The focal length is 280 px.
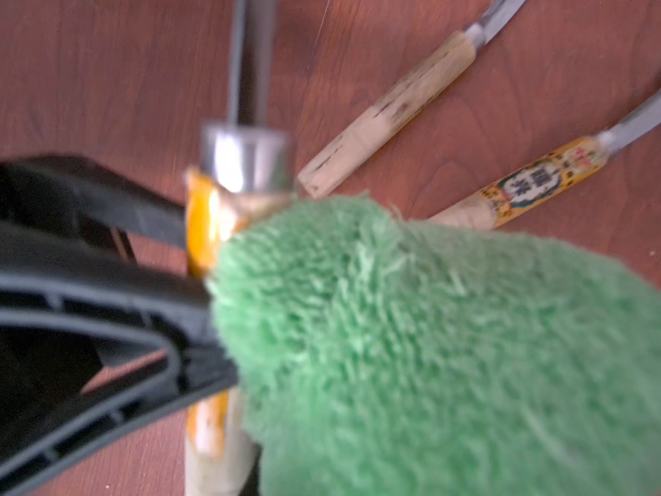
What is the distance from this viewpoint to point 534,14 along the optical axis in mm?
179

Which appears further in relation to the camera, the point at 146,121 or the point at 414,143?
the point at 146,121

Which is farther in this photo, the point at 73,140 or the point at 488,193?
the point at 73,140

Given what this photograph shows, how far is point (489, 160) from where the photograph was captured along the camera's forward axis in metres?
0.186

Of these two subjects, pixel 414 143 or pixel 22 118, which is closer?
pixel 414 143

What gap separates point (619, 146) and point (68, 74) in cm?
41.4

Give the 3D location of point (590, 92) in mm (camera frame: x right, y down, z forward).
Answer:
(158, -88, 176)

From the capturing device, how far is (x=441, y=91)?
0.188 metres

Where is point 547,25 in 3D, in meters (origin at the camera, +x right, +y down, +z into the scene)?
(0.135, -0.129, 0.178)

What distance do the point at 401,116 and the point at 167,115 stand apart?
183mm

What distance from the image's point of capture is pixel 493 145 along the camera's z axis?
0.186 m

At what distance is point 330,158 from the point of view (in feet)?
0.611

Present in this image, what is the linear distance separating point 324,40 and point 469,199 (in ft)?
0.469

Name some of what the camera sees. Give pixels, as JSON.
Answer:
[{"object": "green rag", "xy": [457, 345]}]

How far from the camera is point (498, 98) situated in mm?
184

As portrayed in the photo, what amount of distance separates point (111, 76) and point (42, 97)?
7.5cm

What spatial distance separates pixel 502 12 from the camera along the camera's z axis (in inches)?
6.98

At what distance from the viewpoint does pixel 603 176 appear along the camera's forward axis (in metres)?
0.178
